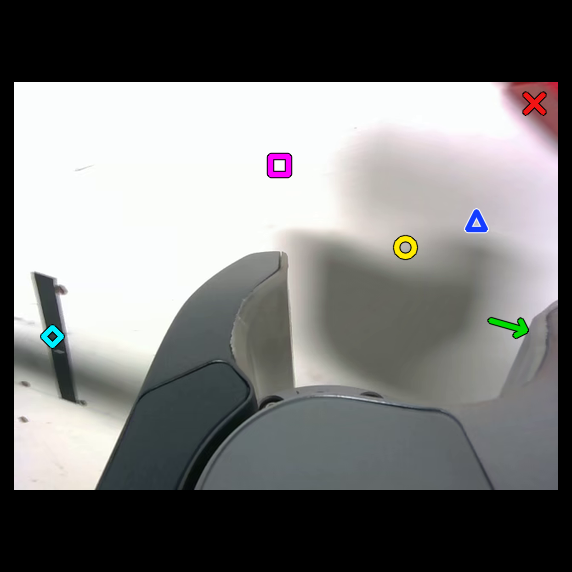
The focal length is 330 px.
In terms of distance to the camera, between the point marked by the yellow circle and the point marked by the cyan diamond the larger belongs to the point marked by the cyan diamond.
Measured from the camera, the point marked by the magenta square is 18.3 cm away.
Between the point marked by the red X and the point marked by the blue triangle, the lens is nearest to the point marked by the red X.
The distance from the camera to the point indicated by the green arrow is 19.9 cm.
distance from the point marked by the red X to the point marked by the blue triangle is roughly 5.5 cm
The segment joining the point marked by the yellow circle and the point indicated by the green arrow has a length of 9.1 cm.
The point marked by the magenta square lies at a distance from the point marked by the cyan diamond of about 25.6 cm.
